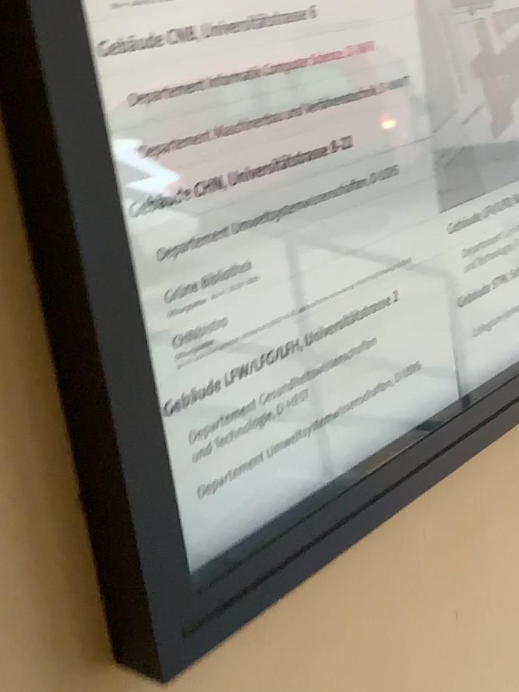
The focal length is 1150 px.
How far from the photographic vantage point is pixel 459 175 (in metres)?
1.24

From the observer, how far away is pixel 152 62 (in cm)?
90

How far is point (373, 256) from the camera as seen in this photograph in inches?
44.5

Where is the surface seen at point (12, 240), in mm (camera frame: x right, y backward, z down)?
(-184, -867, -79)

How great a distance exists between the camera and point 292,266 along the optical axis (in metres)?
1.05

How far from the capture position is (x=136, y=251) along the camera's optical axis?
911 mm

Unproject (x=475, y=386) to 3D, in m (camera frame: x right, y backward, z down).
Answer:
(0.24, -1.29, 0.04)

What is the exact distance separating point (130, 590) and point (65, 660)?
0.08 meters

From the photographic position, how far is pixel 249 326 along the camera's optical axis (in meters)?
1.02

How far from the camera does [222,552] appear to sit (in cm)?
102

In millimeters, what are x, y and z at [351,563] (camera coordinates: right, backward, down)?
(96, -1217, 224)

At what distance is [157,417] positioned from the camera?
0.94 meters

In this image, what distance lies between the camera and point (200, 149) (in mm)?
951
